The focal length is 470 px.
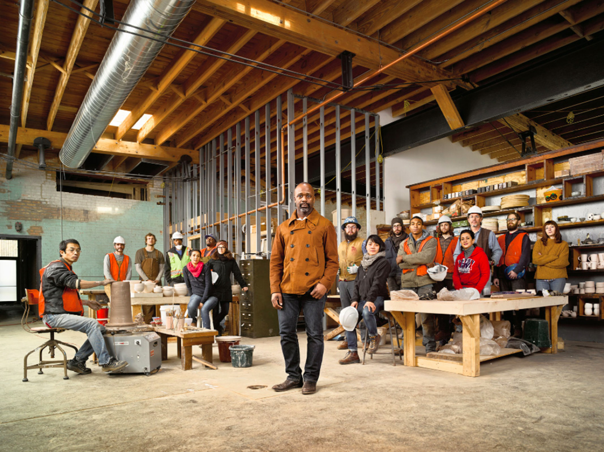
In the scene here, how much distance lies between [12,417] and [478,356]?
3.77 metres

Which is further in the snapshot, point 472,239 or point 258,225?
point 258,225

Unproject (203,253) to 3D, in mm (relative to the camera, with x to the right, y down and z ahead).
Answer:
(-1842, 525, 8848)

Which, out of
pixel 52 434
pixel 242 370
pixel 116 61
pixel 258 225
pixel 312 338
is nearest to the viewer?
pixel 52 434

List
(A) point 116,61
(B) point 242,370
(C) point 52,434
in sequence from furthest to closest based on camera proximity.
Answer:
1. (A) point 116,61
2. (B) point 242,370
3. (C) point 52,434

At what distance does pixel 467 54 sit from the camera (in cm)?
679

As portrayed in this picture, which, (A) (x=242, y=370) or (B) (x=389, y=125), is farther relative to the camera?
(B) (x=389, y=125)

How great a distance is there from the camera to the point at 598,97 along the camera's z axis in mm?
8143

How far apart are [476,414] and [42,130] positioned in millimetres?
10286

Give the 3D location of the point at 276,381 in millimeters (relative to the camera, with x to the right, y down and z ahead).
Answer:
(-227, 1393, 4221)

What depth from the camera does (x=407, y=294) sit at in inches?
185

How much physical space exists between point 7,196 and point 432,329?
10.5 m

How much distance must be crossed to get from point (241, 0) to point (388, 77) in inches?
129

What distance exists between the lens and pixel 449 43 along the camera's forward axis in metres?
6.58

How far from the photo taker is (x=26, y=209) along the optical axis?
37.7ft

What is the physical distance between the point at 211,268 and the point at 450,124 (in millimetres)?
4515

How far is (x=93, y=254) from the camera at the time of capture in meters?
12.2

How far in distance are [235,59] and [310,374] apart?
5608 mm

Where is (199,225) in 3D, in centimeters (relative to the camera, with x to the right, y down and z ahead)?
(-252, -2, 1163)

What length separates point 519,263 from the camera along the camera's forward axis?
650 centimetres

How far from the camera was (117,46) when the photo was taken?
5522 millimetres

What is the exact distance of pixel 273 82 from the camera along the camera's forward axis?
8.48 metres

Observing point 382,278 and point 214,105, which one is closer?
point 382,278
